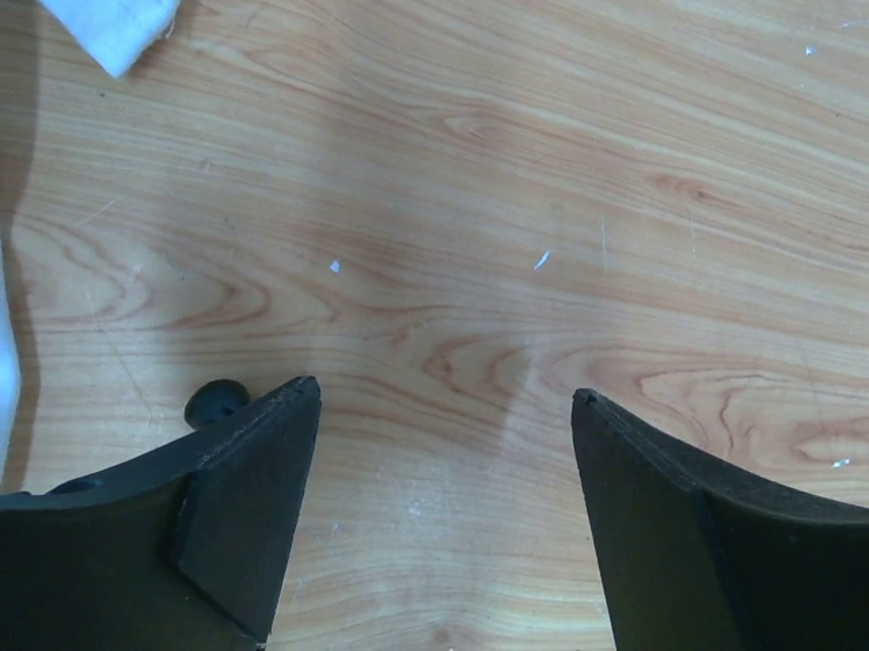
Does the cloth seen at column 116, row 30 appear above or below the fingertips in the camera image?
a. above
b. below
a
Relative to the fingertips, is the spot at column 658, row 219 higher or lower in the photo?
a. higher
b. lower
a
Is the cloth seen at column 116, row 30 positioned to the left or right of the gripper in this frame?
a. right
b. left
b
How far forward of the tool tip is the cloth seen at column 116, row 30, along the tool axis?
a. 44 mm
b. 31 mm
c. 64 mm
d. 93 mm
a
